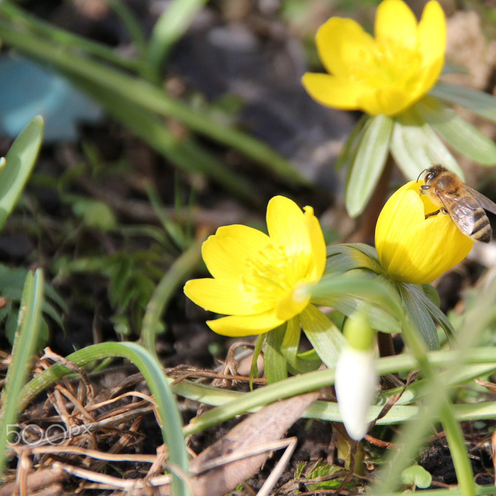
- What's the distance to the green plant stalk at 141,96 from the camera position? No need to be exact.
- I'd say 6in.
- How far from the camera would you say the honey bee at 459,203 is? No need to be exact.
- Approximately 4in.
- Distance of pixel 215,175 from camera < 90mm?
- no
